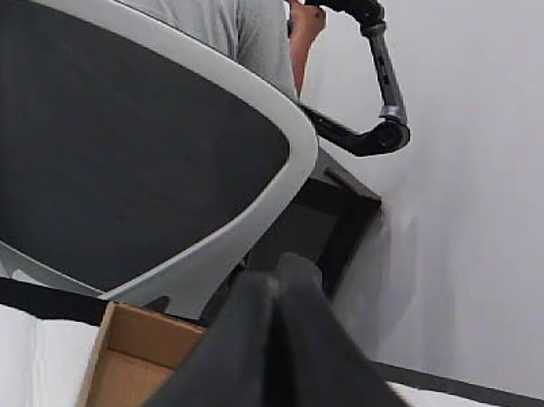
1. How far would I have to move to get from the spot at (x=482, y=144) to the spot at (x=490, y=146) in a straight line? Use centimeters. No need to be exact.
2 cm.
2. What is the distance between the camera and the spot at (x=517, y=57)?
[a] 232 cm [b] 83 cm [c] 138 cm
b
3. What's the depth to the spot at (x=237, y=317)?
[a] 14 cm [b] 10 cm
b
4. Report the depth difference of the spot at (x=482, y=144) with respect to the spot at (x=320, y=304).
[a] 133 cm [b] 77 cm
b
5. Give me the direct distance from the spot at (x=541, y=219) to the spot at (x=517, y=57).
[a] 15 cm [b] 11 cm [c] 22 cm [d] 30 cm
c
